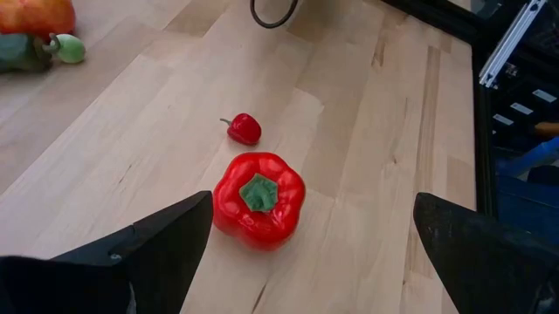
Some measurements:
Which direction, right or left, would a robot push the red pepper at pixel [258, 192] to get it to the red tomato at pixel [37, 17]? Answer in JSON. -> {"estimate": "left"}
Direction in the image for moving the red pepper to the red tomato at pixel [37, 17]? Answer up or down. Answer in JSON. -> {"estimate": "up"}
